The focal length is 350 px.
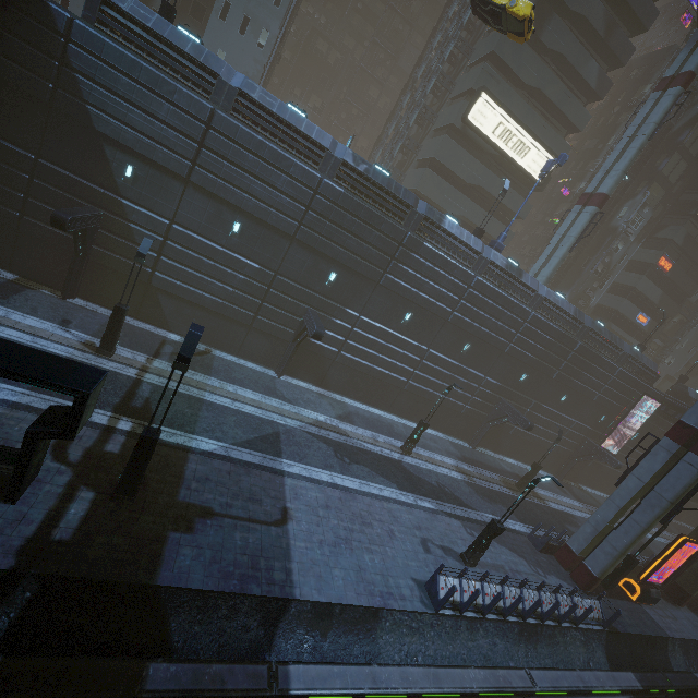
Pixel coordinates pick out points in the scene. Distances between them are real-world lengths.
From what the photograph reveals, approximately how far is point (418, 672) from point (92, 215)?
2229 centimetres

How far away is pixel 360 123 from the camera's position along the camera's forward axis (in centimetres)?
5294

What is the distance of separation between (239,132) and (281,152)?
7.21 ft

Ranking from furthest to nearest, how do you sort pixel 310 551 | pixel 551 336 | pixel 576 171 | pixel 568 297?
pixel 576 171, pixel 568 297, pixel 551 336, pixel 310 551

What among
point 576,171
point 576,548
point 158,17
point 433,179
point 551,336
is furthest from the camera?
point 576,171

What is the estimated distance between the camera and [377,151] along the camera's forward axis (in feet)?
129

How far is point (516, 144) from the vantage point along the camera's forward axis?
31.9m

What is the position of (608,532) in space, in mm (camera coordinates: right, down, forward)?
(14194, 10071, 19125)

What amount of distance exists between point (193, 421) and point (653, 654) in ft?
85.8

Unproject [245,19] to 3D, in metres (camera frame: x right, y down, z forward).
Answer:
(-7.87, -25.18, 26.64)

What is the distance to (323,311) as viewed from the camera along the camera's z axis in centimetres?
2238

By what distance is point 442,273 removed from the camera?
23172mm

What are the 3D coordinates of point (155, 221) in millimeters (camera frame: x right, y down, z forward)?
(-10106, -6633, 18219)

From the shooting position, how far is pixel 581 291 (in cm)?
4038

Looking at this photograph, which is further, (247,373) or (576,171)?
(576,171)

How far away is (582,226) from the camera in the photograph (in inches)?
1078

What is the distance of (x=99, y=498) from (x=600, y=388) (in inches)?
1440

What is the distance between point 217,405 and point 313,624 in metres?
9.93

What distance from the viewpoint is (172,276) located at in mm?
19453

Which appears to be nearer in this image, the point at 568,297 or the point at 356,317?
the point at 356,317

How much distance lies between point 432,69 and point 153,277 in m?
33.6

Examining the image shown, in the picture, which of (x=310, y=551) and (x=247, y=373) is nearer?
(x=310, y=551)

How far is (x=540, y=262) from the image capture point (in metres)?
29.6
